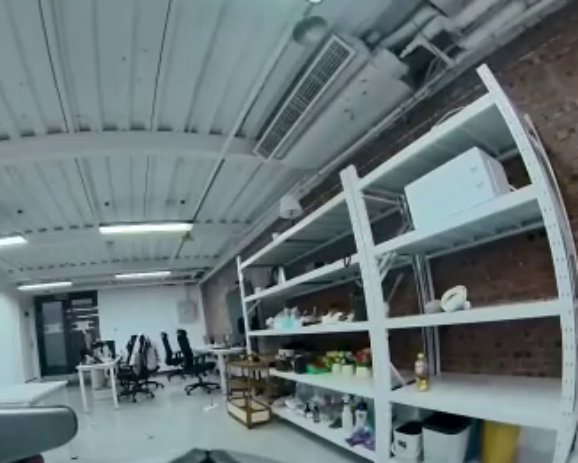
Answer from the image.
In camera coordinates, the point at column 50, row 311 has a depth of 443 cm.
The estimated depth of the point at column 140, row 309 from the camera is 545 cm.
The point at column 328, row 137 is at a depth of 246 cm.
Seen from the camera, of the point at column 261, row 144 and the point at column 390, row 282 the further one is the point at column 261, row 144.
